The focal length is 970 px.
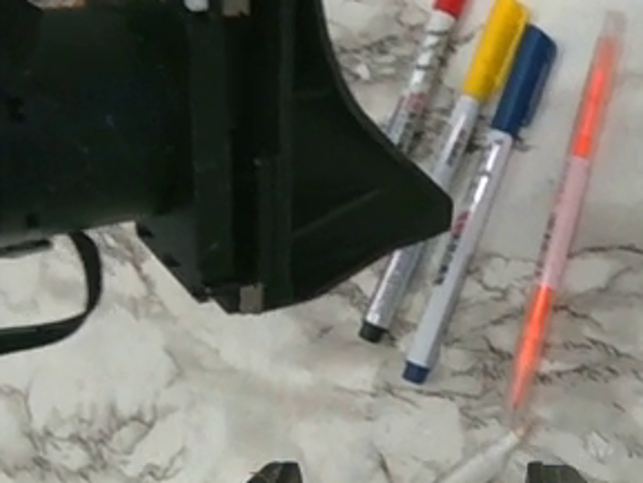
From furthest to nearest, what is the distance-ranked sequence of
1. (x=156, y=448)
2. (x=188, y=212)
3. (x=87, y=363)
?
(x=87, y=363) > (x=156, y=448) > (x=188, y=212)

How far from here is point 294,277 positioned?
289 millimetres

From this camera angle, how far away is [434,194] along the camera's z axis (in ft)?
1.055

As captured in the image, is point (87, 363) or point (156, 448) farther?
point (87, 363)

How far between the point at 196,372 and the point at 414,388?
0.386 feet

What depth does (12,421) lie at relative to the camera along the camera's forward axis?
0.522 meters

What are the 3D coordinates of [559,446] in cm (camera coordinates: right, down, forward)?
(8.5, 7.3, 33.2)

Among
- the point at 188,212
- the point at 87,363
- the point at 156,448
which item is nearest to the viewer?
the point at 188,212

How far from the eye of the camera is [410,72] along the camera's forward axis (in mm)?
407

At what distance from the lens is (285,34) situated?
0.813 ft

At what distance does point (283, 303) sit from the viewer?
0.282 m

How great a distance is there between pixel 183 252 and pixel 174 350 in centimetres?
19.9

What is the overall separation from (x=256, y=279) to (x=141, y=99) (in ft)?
0.186

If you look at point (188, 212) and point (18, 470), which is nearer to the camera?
point (188, 212)

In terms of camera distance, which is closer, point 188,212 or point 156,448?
point 188,212

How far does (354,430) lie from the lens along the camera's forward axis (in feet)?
1.271

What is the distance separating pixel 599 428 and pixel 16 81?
0.696 feet

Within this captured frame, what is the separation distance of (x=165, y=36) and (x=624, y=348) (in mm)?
183

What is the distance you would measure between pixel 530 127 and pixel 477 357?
9.0cm

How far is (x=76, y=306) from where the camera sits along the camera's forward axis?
0.509 metres

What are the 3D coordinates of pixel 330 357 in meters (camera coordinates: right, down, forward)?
(0.004, 0.049, 0.403)

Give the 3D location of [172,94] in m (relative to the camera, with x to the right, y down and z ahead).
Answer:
(-0.035, -0.035, 0.249)

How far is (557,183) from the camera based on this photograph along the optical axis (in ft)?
1.173
